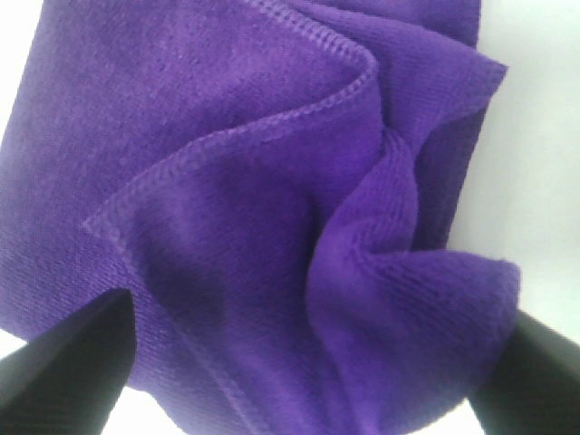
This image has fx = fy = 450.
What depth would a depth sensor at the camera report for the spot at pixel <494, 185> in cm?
The depth is 12.9 centimeters.
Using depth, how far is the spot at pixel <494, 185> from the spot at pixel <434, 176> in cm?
About 1.8 centimeters.
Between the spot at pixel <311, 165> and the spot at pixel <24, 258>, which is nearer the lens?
I'd say the spot at pixel <311, 165>.
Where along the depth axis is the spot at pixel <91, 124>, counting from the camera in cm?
Roughly 13.0 centimeters from the viewpoint.
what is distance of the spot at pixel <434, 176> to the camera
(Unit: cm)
12.6 centimeters.
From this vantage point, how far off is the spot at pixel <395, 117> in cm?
Somewhere near 11.8 centimeters.
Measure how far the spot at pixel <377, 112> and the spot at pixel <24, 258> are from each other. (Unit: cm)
My estimate is 11.2 centimeters.
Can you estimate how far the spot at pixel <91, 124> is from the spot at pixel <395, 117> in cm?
I get 8.5 centimeters.
